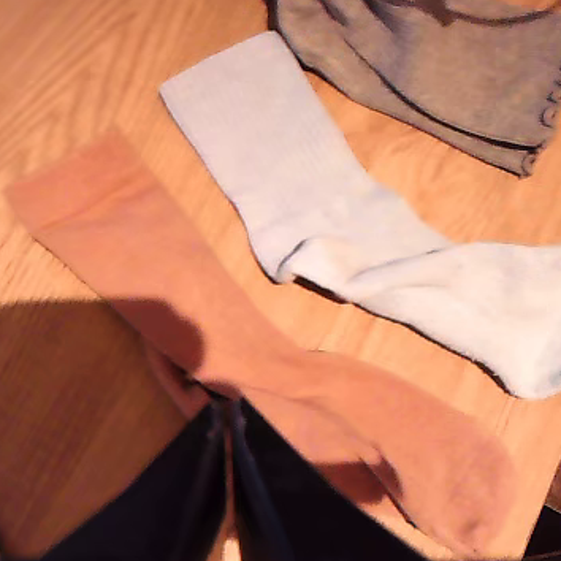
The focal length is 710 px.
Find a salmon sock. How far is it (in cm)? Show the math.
Location: (162, 260)
Edges: (42, 168), (499, 532)
Size in pixels = sqrt((499 - 42)**2 + (532 - 168)**2) = 584 px
Physical size ~ 24.9 cm
Depth = focal length * physical size / size in pixels = 710 * 24.9 / 584 = 30.3 cm
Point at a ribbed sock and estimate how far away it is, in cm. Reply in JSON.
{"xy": [366, 228], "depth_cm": 34.2}
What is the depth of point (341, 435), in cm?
29.1
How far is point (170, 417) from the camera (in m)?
0.31
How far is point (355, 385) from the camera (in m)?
0.31
